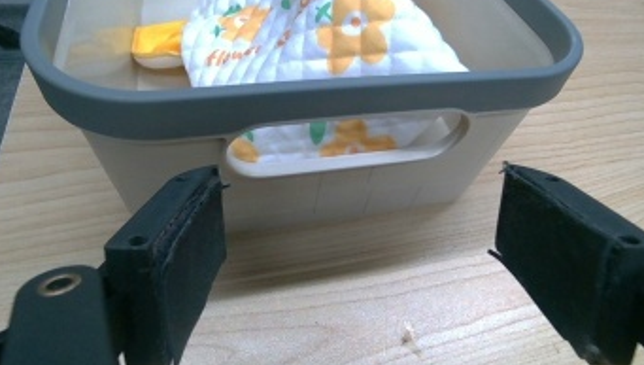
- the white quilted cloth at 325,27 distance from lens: 14.7cm
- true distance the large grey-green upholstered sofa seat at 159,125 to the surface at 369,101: No large grey-green upholstered sofa seat in view
